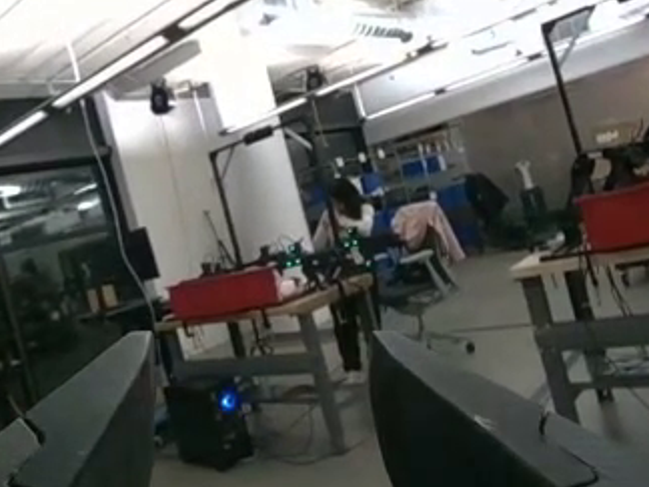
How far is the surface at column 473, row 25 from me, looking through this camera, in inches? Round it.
I'd say 223 in.
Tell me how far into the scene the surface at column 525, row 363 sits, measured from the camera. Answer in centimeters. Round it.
Close to 420 cm.
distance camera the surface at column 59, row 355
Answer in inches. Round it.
About 203 in from the camera.
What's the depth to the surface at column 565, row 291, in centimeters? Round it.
Maybe 319 cm.
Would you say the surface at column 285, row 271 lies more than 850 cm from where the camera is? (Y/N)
N.
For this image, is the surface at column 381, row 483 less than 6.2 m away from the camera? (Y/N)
Y.
